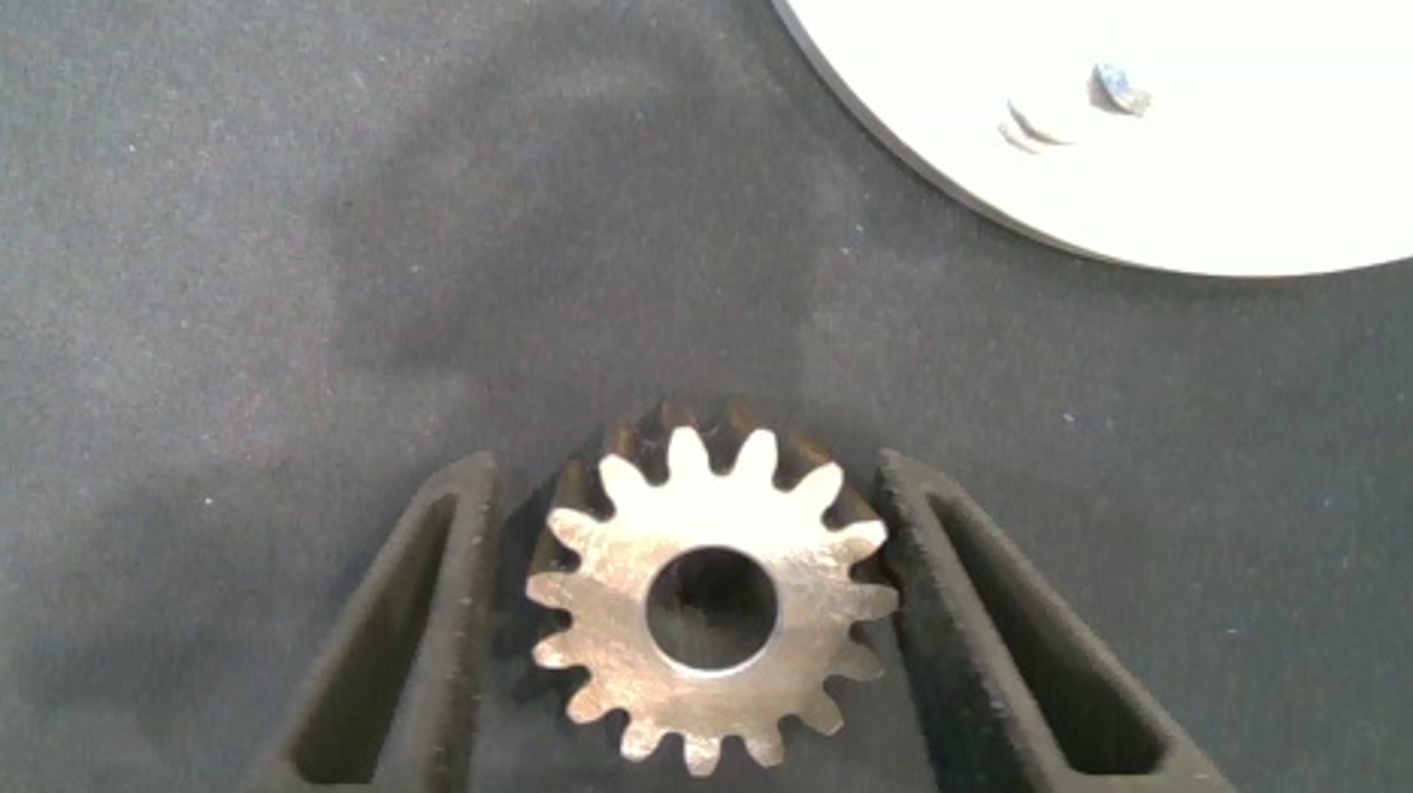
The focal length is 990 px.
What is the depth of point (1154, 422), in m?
0.126
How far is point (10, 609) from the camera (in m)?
0.138
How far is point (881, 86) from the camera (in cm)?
10.8
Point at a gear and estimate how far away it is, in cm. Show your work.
Location: (709, 525)
Edge pixels: (534, 600), (897, 600)
Apparent size = 897 - 534 = 363 px
True size ≈ 3.9 cm
Depth = focal length × true size / apparent size = 990 × 3.9 / 363 = 10.6 cm
